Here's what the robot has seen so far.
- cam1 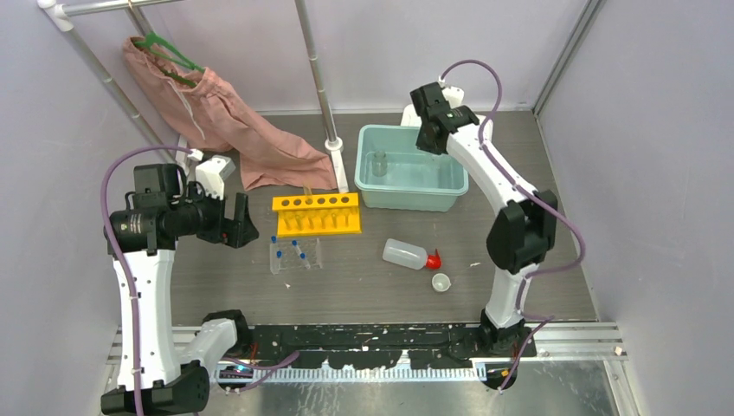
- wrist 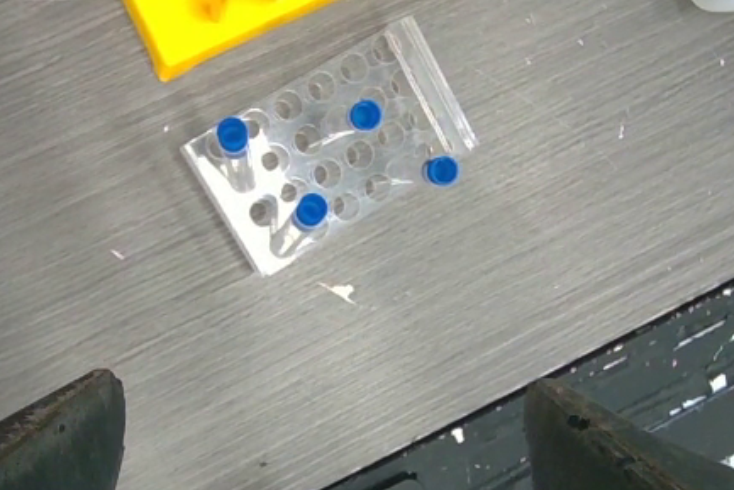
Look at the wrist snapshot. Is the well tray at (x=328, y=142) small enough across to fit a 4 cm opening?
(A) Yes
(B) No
(B)
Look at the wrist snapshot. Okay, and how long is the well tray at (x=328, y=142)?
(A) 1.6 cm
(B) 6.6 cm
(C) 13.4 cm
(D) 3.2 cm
(C)
